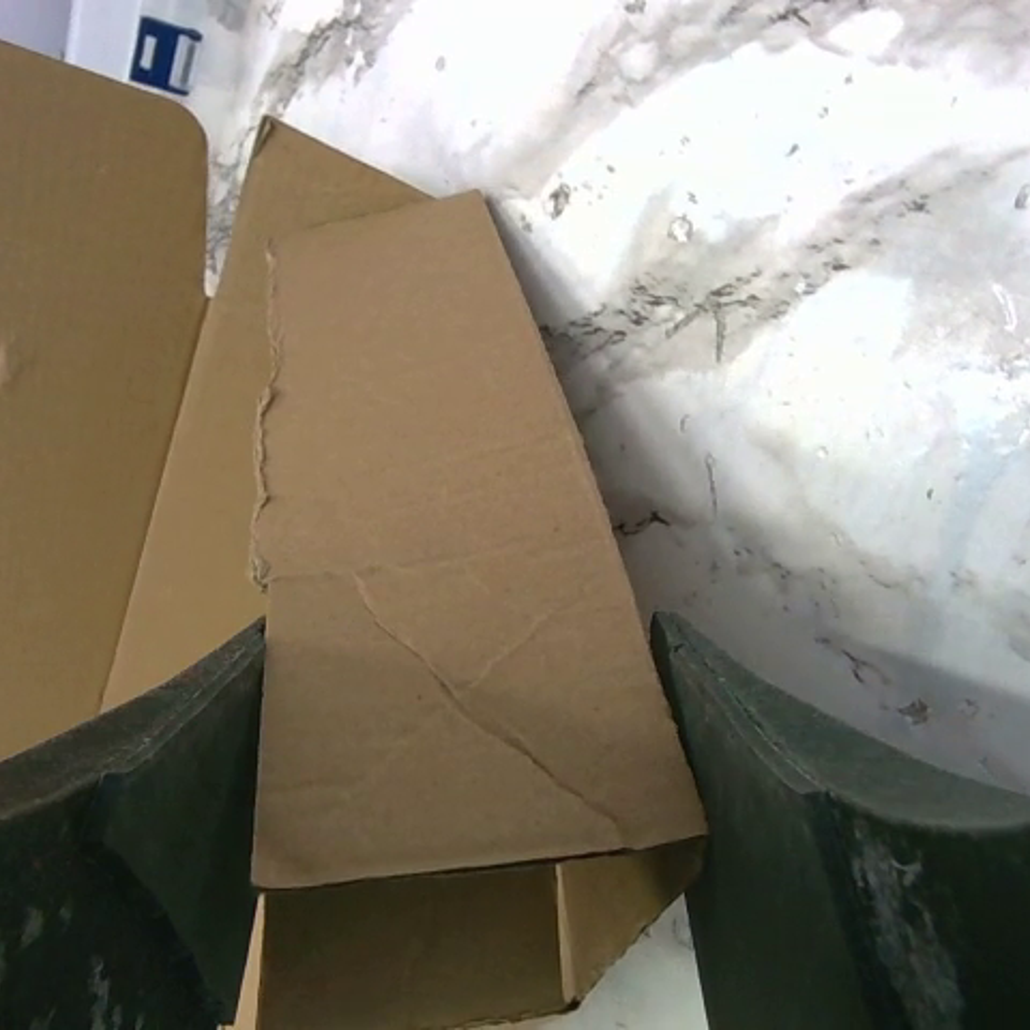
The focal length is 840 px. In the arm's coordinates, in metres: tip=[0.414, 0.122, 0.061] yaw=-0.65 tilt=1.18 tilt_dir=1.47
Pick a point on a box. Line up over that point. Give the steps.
Box: pixel (46, 466)
Spot straight below the gripper: (663, 615)
Offset right in the image ~ -0.095 m
Offset up in the image ~ 0.036 m
Image right, in the arm's axes = (cos(yaw), sin(yaw)) = (cos(-0.65), sin(-0.65)) = (0.796, -0.605)
Image up, in the arm's axes = (-sin(yaw), cos(yaw)) = (0.605, 0.796)
Move = offset right * image right + offset up * image up = -0.095 * (0.796, -0.605) + 0.036 * (0.605, 0.796) = (-0.054, 0.086) m
Target = tip + move = (0.414, 0.122) + (-0.054, 0.086) = (0.360, 0.208) m
Distance to move = sqrt((-0.054)**2 + 0.086**2) = 0.102 m
Lined up before the move (within 0.02 m)? 0.102 >= 0.02, so no
